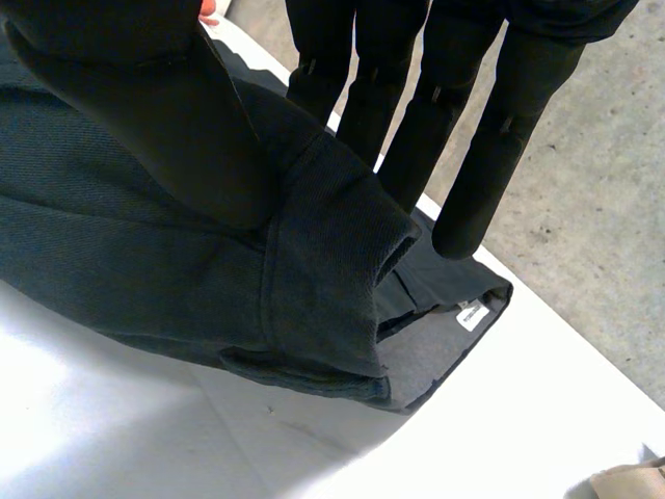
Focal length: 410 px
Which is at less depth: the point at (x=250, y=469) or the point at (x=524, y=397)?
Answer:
It's the point at (x=250, y=469).
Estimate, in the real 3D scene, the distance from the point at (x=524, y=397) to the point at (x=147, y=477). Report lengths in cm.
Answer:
Roughly 28.4 centimeters in a straight line.
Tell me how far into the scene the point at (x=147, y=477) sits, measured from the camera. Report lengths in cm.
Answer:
Close to 13.7 centimeters.
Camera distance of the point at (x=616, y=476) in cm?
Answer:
That's 21.8 centimeters.
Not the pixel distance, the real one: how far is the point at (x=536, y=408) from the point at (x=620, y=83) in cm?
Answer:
Approximately 43.6 centimeters.
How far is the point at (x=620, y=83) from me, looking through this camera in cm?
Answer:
It's about 51.2 centimeters away.
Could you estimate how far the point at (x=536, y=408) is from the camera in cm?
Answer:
31.9 centimeters.
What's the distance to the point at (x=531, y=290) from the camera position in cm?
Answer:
59.0 centimeters.
